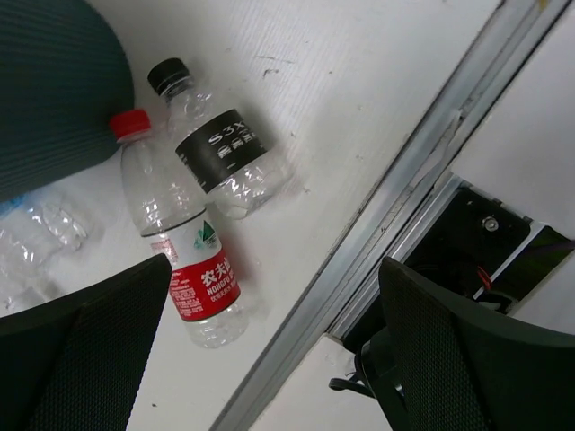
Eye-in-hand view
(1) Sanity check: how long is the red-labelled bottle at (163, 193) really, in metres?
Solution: 0.22 m.
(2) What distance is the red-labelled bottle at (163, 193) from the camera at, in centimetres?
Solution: 31 cm.
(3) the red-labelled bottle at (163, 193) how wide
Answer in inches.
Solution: 2 in.
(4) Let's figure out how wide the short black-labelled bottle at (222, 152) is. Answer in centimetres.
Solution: 6 cm.
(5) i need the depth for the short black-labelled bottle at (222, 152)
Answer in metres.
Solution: 0.26 m.
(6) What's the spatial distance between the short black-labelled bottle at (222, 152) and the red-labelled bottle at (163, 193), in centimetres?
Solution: 8 cm.
